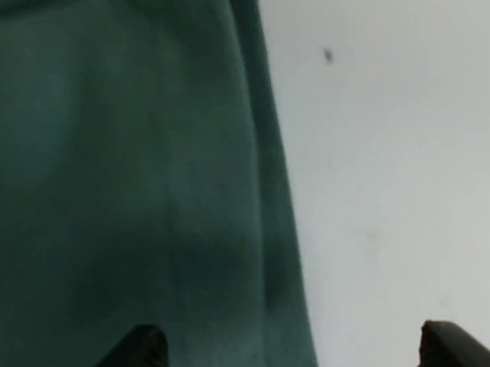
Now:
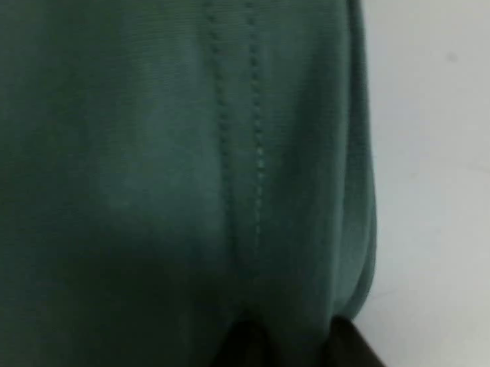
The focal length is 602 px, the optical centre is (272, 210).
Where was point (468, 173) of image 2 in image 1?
[346, 232]
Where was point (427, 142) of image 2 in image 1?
[318, 214]
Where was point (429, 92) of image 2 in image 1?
[316, 182]
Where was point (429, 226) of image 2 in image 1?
[325, 268]
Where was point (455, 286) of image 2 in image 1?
[346, 307]
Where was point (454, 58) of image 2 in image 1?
[330, 161]
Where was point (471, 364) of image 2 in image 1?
[361, 360]
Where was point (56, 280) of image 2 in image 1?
[76, 322]
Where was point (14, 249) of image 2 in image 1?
[47, 302]
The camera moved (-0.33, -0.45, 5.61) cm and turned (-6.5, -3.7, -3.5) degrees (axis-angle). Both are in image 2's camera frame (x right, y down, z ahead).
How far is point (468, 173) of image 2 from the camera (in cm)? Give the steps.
Match in image 1: (346, 232)
Lens distortion: small
With the camera's turn undone = (346, 232) rotated by (6.5, 3.7, 3.5) degrees = (387, 169)
Shift in x = 387 - 468 = -81 px
Pixels from centre = 387 - 272 = 115 px
Depth = (focal length * move right - pixels from centre * move ahead) / shift = (602 * (-0.33) - 115 * 5.61) / (-81) = (-198.66 - 645.15) / (-81) = -843.81 / (-81) = 10.4 cm
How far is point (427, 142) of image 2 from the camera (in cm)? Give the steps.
Match in image 1: (318, 214)
Lens distortion: small
With the camera's turn undone = (318, 214) rotated by (6.5, 3.7, 3.5) degrees = (359, 149)
Shift in x = 359 - 427 = -68 px
Pixels from centre = 359 - 272 = 87 px
Depth = (focal length * move right - pixels from centre * move ahead) / shift = (602 * (-0.33) - 87 * 5.61) / (-68) = (-198.66 - 488.07) / (-68) = -686.73 / (-68) = 10.1 cm
